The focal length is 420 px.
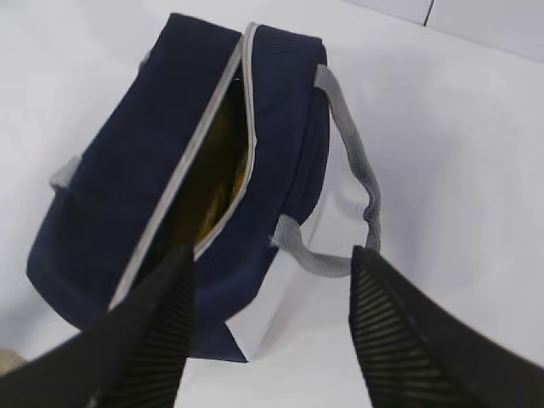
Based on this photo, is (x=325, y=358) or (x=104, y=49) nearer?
(x=325, y=358)

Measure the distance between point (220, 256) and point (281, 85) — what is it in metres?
0.116

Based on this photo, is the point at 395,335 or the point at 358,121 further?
the point at 358,121

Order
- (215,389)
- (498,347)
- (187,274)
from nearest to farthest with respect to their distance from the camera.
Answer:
(498,347) < (187,274) < (215,389)

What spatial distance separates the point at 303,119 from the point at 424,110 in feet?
0.997

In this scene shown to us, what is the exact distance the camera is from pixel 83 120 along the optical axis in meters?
0.528

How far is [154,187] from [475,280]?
1.087 feet

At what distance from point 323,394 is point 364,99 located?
33.8 cm

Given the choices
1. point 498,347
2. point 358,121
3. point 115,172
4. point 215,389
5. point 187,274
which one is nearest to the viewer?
point 498,347

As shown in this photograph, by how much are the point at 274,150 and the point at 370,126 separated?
28.3 cm

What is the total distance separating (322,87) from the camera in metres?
0.274

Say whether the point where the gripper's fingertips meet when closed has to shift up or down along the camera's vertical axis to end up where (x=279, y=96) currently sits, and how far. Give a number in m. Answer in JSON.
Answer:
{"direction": "up", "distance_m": 0.084}

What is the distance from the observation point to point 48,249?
22.0cm

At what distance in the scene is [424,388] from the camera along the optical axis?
0.069 metres

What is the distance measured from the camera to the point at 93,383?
6.1 centimetres

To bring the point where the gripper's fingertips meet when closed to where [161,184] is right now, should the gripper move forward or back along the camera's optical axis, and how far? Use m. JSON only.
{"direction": "forward", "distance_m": 0.112}

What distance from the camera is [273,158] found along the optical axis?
24.9 centimetres

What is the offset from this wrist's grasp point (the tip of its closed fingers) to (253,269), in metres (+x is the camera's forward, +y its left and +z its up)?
(0.103, 0.010, -0.018)

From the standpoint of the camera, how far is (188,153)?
24.0 cm

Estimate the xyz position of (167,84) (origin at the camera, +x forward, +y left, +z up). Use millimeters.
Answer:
(261, 67, 65)

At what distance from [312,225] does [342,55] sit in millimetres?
248

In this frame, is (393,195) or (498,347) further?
(393,195)

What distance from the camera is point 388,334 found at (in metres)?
0.088

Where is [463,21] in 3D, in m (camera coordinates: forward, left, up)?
(0.539, -0.243, 0.214)

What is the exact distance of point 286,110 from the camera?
0.856 ft

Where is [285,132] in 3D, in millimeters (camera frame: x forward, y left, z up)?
(255, -7, 34)

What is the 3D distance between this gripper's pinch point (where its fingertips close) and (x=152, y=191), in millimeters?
132
